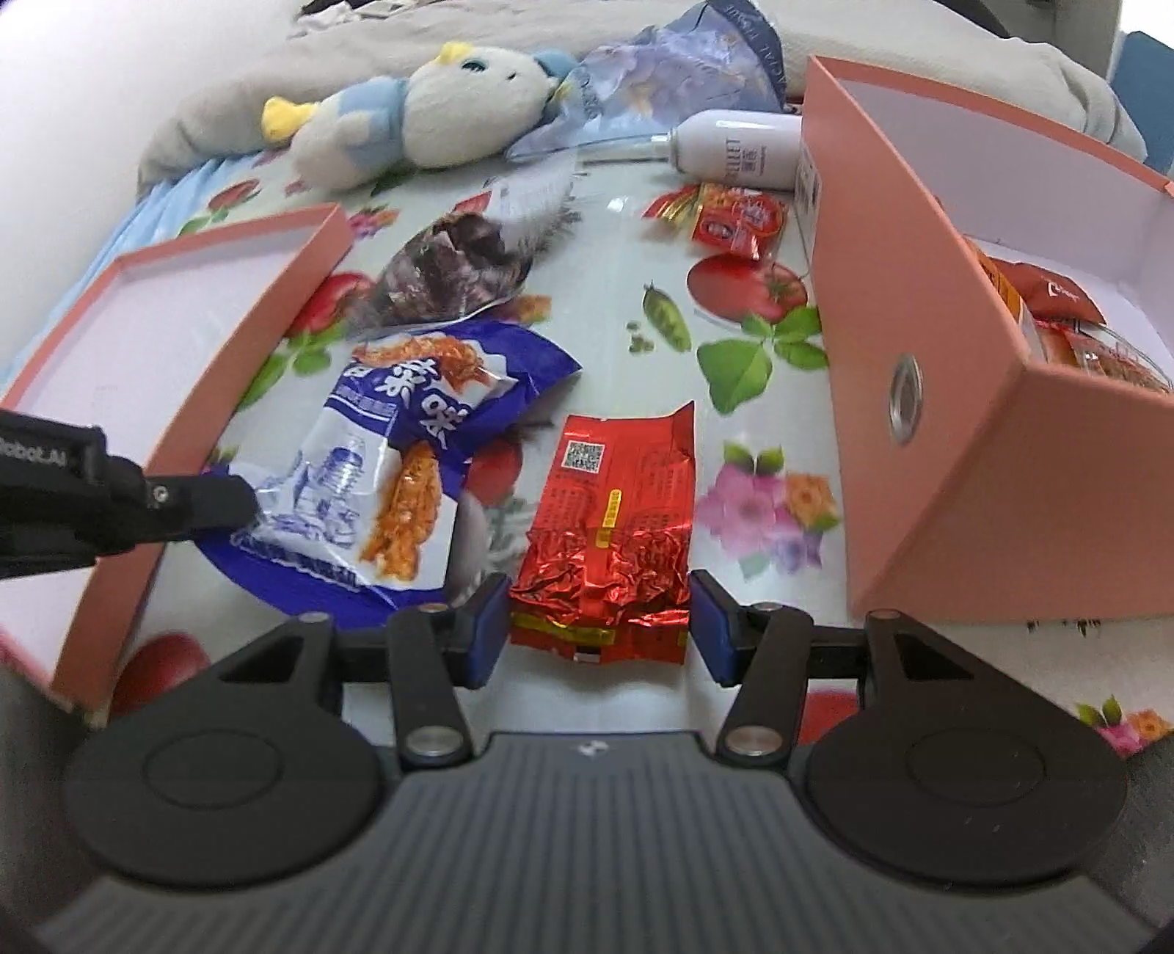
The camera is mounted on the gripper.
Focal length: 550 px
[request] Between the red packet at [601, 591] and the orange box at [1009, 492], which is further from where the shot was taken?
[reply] The red packet
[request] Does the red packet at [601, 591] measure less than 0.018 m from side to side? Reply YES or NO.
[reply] NO
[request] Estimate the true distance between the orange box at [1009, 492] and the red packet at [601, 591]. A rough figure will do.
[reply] About 0.10 m
